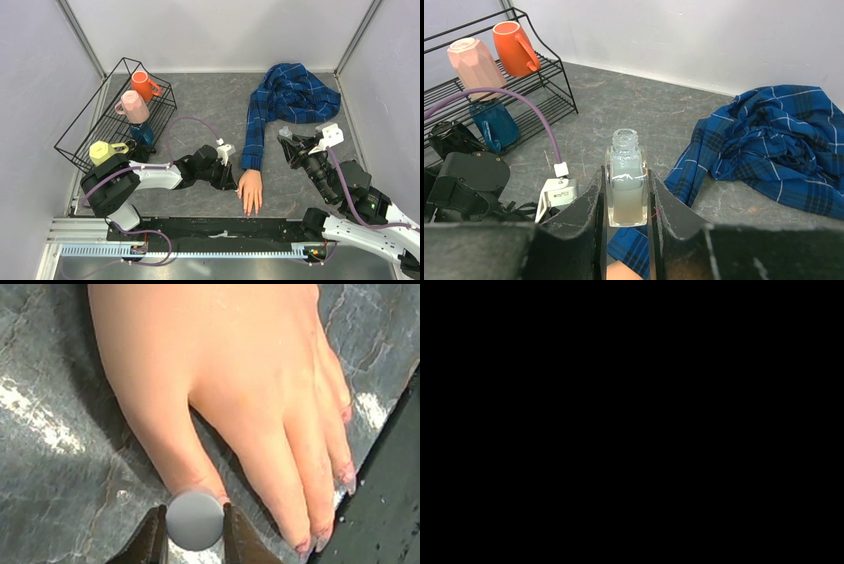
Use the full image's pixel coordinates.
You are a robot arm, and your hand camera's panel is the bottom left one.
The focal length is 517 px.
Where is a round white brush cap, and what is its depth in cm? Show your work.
Pixel: (196, 519)
Opposite edges: (194, 490), (194, 551)
Span in the image = 551 - 490 = 61 px
Physical span ~ 1.6 cm
Distance = focal length * physical span / span in the image = 517 * 1.6 / 61 = 13.6 cm
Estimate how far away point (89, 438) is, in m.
0.165
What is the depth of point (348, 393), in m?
0.224
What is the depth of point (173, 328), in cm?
14.2
